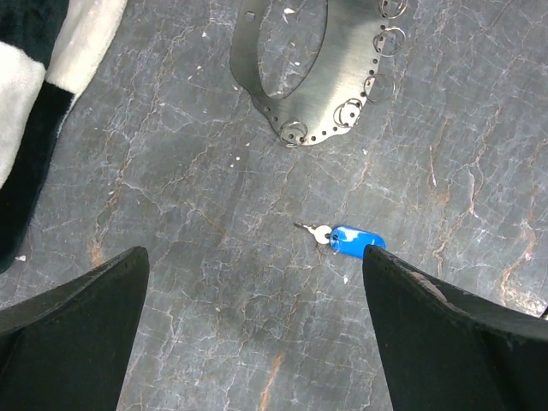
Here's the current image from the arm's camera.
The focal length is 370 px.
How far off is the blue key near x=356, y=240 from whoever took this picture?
Measured from the camera, the blue key near x=356, y=240 is 302 mm away.
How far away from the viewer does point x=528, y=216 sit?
The photo places point x=528, y=216 at a depth of 323 mm.
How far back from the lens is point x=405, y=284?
The distance from the camera to point x=405, y=284 is 107 mm.
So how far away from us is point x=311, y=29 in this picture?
The distance from the camera to point x=311, y=29 comes out to 297 mm.
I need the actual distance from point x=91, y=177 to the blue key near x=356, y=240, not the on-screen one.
distance from point x=91, y=177 to the blue key near x=356, y=240 is roughly 215 mm
